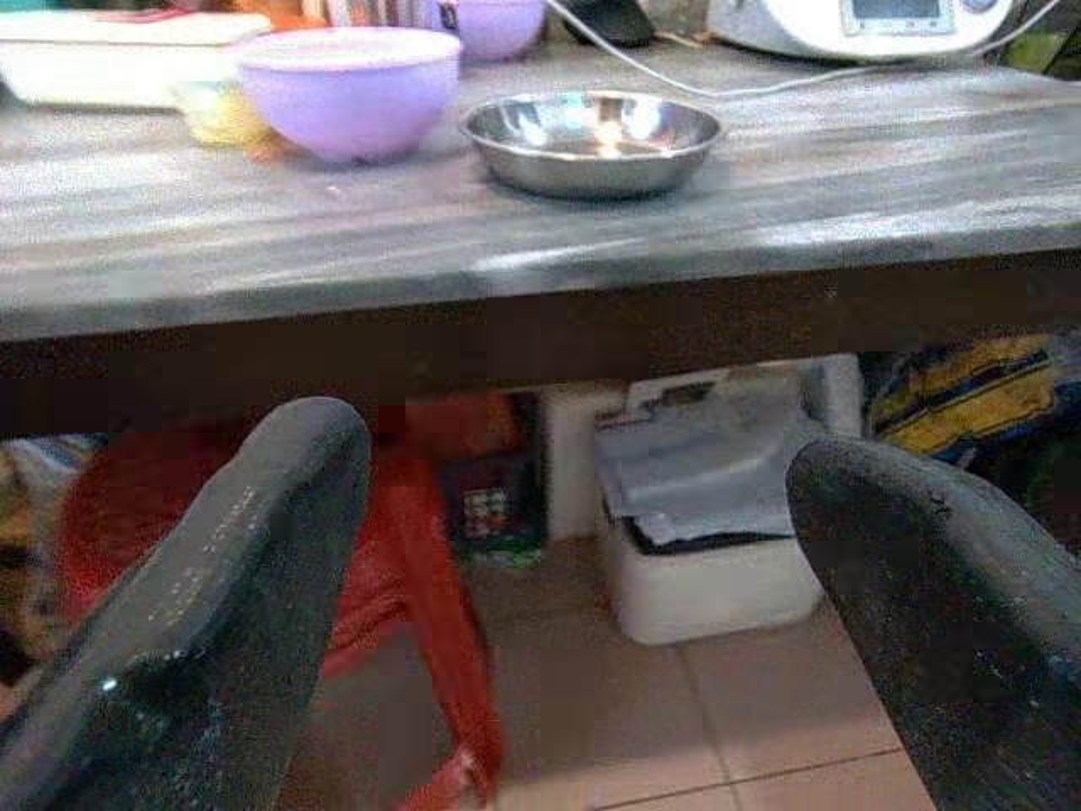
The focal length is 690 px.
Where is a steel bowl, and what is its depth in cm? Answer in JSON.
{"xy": [592, 142], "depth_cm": 42.0}
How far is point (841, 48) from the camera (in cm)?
66.5
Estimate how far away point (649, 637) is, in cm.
96.5
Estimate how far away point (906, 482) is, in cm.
7.8
